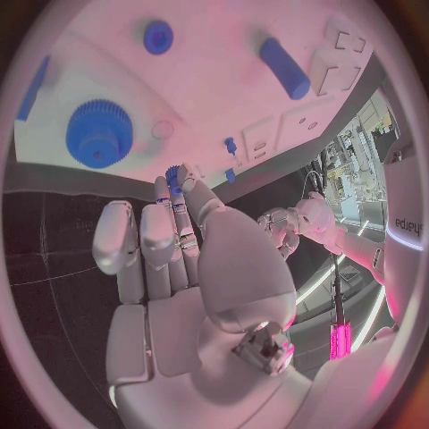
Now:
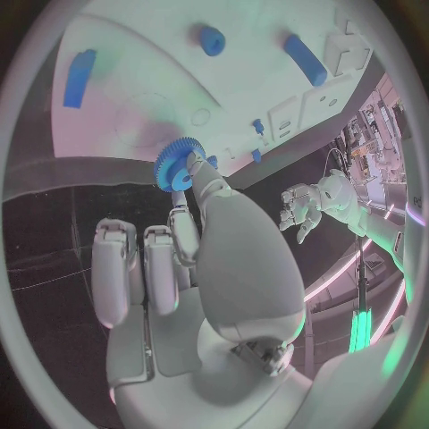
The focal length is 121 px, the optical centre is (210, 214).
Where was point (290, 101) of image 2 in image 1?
[266, 120]
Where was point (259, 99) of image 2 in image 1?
[231, 115]
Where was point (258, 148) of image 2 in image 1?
[232, 168]
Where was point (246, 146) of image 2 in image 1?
[217, 165]
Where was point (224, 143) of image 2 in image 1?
[193, 160]
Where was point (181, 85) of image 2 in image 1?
[138, 93]
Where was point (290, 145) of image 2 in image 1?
[266, 166]
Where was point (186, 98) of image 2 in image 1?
[144, 108]
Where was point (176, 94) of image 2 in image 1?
[133, 103]
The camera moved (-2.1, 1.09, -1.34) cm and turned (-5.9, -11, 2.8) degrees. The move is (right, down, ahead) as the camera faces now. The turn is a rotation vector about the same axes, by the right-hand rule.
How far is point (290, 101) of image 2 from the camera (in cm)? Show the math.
Same point in image 1: (266, 120)
Lens distortion: too large to triangulate
Depth ≈ 12.5 cm
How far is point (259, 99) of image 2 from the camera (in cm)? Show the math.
Same point in image 1: (231, 115)
Lens distortion: too large to triangulate
Depth ≈ 11.9 cm
